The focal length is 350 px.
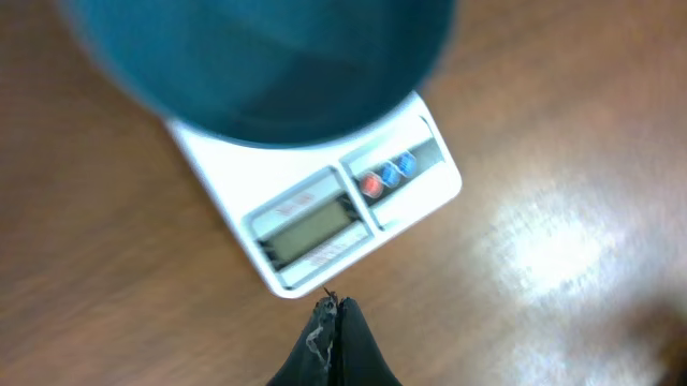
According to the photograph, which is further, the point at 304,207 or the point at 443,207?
the point at 443,207

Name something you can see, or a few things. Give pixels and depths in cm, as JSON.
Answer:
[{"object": "small white square digital scale", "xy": [323, 229], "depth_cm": 22.9}]

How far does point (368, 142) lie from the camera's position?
235 millimetres

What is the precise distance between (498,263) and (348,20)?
0.687ft

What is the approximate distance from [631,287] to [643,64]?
20.3 cm

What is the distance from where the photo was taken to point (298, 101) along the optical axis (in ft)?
0.69

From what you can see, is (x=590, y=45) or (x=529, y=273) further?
(x=590, y=45)

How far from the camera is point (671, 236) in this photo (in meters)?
0.31

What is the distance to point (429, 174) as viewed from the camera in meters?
0.25

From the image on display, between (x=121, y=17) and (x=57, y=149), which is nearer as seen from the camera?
(x=121, y=17)

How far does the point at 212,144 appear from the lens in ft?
0.70

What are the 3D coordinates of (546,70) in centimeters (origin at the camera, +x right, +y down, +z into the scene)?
(17.3, -10.5, 29.5)

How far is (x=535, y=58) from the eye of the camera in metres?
0.29

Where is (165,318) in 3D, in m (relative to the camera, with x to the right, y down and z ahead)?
(-0.115, 0.081, 0.223)

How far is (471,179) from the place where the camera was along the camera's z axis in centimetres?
27.3

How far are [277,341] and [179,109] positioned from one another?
0.16 meters

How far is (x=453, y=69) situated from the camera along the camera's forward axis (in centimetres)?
27.7

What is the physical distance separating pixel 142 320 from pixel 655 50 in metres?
0.48
